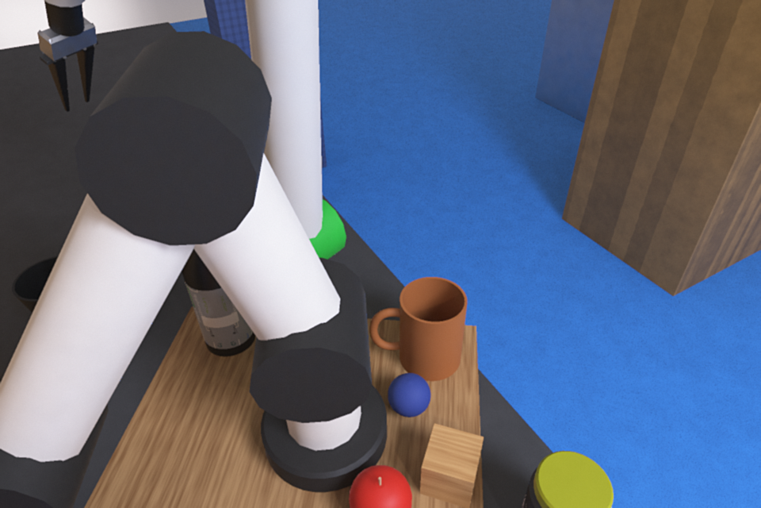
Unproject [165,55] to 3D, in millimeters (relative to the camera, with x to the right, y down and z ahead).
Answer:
(-135, -125, 339)

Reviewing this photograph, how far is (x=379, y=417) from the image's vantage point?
22.67 inches

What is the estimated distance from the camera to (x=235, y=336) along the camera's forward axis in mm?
673

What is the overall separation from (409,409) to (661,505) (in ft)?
3.32

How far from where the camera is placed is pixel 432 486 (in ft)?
1.74

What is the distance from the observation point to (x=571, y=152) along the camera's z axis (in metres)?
2.56

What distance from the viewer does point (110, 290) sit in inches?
14.43

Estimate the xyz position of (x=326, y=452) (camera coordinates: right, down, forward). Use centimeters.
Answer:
(-5.4, 20.0, 54.6)

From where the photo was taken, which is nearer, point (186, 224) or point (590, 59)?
point (186, 224)

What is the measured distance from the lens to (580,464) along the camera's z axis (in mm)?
466

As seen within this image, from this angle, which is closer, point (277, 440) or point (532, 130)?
point (277, 440)

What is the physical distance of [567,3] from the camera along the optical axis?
264.2 centimetres

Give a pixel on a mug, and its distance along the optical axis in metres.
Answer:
(424, 338), 0.608 metres

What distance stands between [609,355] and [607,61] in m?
0.92

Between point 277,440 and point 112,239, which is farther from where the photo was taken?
point 277,440

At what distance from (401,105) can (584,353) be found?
185.3 cm

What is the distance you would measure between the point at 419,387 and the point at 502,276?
4.448 feet

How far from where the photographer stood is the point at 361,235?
2.09 meters
